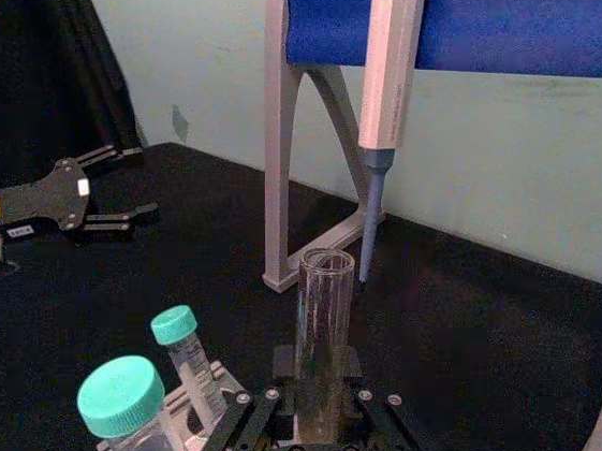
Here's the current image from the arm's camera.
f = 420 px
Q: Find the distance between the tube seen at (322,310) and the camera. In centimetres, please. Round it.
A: 13
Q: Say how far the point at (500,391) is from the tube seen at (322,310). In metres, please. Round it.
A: 0.22
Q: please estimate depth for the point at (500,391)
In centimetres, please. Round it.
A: 29
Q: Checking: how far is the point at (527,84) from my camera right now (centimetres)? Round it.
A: 33
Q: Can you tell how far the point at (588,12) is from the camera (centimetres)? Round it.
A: 18
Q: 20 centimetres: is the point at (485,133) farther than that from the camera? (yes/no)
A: yes
